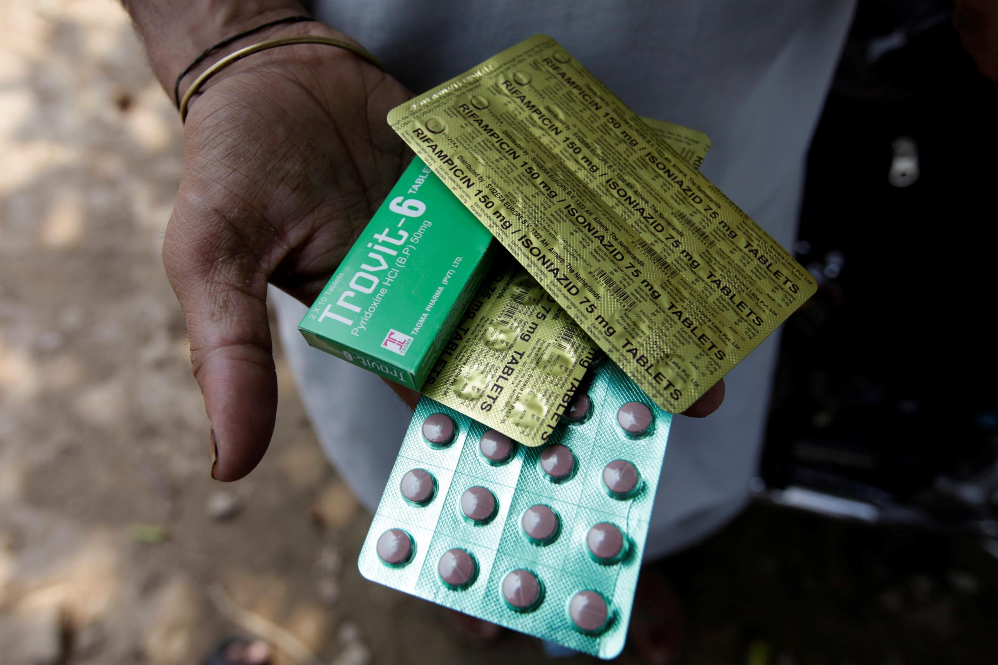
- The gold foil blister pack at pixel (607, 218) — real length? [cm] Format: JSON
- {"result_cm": 12.8}
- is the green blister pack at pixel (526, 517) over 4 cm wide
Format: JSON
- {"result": true}
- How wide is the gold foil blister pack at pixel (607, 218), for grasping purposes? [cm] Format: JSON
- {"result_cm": 6.0}
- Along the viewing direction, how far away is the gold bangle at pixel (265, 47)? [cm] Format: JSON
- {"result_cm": 27.9}
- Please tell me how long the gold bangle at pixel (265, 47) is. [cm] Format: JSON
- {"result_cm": 6.4}
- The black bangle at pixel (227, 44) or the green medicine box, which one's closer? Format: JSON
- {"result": "green medicine box"}
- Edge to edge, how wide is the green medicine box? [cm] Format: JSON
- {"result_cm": 3.9}
